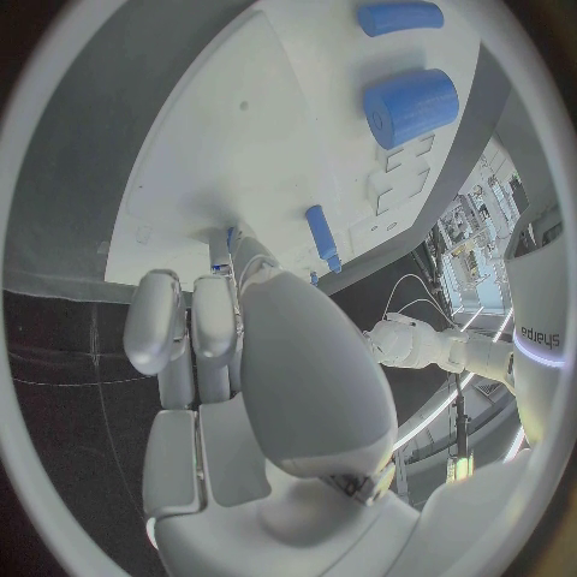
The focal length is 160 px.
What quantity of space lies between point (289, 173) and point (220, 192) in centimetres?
5.2

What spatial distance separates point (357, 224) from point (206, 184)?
0.195 meters

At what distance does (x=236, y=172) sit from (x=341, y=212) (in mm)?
129

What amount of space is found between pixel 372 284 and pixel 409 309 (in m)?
0.215

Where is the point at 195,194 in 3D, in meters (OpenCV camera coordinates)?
(-0.060, -0.051, 0.095)

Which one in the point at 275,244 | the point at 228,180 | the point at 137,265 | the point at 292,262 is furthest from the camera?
the point at 292,262

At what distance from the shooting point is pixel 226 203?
114 mm

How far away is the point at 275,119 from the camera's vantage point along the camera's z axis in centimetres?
7.3

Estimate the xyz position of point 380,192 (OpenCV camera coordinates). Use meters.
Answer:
(0.096, -0.075, 0.134)

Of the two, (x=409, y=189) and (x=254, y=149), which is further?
(x=409, y=189)

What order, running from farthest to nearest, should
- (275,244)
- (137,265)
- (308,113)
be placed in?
(275,244), (137,265), (308,113)

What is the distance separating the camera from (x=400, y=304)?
2.140 ft

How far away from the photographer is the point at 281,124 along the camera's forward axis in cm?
7.7

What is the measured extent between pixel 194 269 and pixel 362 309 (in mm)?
727

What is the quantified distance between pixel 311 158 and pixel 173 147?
0.091 meters

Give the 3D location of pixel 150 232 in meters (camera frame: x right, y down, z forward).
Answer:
(-0.110, -0.037, 0.106)

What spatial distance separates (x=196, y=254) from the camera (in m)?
0.154

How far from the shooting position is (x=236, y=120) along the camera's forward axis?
2.65 inches

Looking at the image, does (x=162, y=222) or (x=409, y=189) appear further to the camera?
(x=409, y=189)

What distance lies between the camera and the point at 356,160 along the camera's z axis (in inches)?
4.49

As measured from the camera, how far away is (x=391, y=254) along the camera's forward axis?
19.24 inches

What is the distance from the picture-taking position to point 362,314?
71.2 cm

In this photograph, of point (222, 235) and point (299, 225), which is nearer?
point (222, 235)
